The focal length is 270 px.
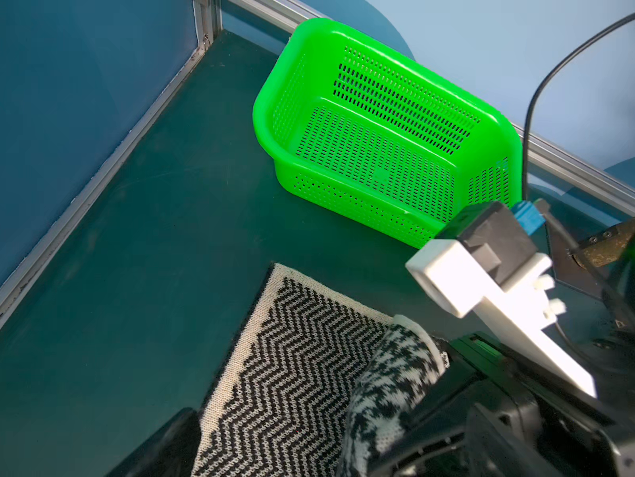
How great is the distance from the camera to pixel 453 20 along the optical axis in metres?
0.389

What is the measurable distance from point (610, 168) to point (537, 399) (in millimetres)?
585

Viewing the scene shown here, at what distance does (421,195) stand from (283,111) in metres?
0.238

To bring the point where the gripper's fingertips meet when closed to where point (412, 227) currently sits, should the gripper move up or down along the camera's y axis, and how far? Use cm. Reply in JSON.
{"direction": "up", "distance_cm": 6.6}

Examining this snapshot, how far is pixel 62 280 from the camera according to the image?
276 millimetres

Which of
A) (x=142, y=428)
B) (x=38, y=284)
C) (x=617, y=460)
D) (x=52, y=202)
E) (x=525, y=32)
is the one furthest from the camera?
(x=525, y=32)

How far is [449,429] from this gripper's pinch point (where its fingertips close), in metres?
0.084

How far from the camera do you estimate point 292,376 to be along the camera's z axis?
0.285 metres

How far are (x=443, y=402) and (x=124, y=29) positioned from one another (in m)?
0.463

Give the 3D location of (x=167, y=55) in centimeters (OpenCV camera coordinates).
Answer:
(-20.8, -23.9, 39.8)

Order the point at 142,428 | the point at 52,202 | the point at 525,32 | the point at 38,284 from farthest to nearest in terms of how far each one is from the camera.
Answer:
the point at 525,32
the point at 52,202
the point at 38,284
the point at 142,428

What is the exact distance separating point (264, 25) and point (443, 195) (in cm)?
38.9

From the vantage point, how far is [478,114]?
0.396 metres

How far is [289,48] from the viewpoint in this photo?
33.4 cm

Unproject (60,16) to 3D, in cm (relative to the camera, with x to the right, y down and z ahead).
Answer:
(-23.1, -18.7, 26.4)

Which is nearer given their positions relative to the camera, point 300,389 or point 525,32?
point 300,389

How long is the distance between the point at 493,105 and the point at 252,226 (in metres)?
0.445

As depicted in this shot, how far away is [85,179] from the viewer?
0.328 metres

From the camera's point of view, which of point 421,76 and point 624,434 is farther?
point 421,76

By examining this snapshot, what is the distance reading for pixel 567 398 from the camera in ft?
0.410

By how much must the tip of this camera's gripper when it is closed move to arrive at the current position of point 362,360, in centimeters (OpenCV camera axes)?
(4.9, 8.1, 21.6)

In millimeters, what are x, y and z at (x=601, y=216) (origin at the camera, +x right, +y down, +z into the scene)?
(593, -43, 524)

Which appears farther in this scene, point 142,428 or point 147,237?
point 147,237

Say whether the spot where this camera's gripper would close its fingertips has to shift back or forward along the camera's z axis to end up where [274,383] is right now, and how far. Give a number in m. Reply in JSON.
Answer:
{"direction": "forward", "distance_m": 0.187}

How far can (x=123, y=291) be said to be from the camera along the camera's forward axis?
28.3 cm

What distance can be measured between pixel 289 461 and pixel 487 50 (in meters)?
0.532

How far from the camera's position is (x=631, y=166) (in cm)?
45.9
